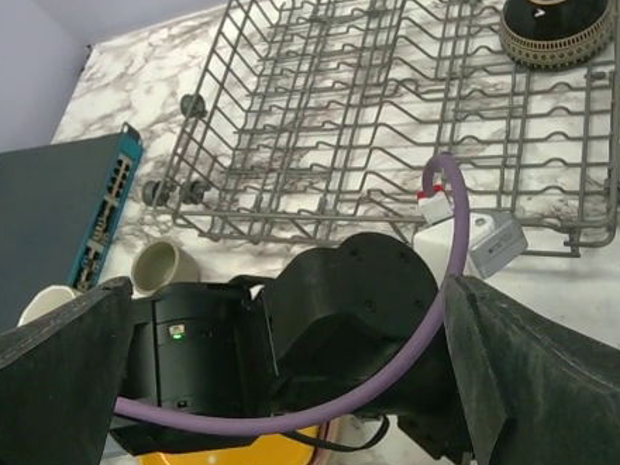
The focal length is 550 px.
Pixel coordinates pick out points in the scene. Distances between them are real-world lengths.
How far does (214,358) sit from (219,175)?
1.498ft

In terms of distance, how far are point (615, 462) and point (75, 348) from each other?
97 millimetres

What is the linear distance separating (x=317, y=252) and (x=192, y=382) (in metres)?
0.087

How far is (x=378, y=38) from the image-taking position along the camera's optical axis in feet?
2.246

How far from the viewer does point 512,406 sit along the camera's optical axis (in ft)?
0.347

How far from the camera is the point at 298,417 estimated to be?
0.795 ft

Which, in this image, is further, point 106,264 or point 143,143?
point 143,143

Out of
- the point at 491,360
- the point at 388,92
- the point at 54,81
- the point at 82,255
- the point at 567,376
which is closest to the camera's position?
the point at 567,376

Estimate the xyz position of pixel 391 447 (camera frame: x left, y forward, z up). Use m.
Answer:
(-0.069, 0.474, -0.183)

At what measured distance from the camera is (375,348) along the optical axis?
0.257 meters

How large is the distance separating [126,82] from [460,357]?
0.880m

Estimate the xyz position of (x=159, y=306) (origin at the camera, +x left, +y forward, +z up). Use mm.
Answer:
(77, 285, -38)

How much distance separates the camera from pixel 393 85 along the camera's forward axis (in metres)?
0.641

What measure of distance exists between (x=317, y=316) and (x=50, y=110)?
0.929 metres

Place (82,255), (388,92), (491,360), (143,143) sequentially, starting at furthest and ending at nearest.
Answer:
(143,143), (82,255), (388,92), (491,360)

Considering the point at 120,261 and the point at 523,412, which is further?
the point at 120,261

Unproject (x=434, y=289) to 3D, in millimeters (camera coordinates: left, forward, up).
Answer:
(-60, 269, -28)

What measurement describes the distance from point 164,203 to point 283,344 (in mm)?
387

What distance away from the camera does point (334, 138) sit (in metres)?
0.645

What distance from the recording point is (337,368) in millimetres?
275

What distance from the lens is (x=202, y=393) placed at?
0.264 meters

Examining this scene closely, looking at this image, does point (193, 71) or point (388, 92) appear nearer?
point (388, 92)

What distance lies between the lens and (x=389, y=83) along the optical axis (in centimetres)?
64.6
